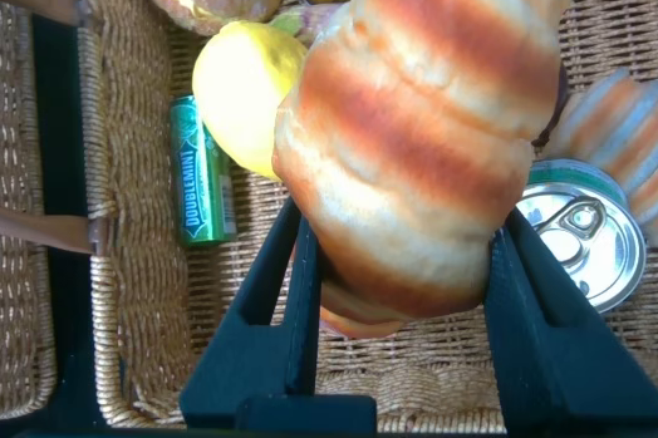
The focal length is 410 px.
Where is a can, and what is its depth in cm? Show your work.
Position in the image: (574, 203)
Edge pixels: (541, 162), (635, 285)
Apparent span = sqrt((635 - 541)^2 + (285 - 162)^2) = 155 px
Real span ≈ 6.3 cm
Distance from the camera = focal length * real span / apparent span = 410 * 6.3 / 155 = 16.7 cm
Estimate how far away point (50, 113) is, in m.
0.264
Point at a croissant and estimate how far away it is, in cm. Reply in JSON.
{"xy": [415, 112], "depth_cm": 7.6}
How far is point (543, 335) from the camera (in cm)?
7.0
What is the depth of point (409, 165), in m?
0.079
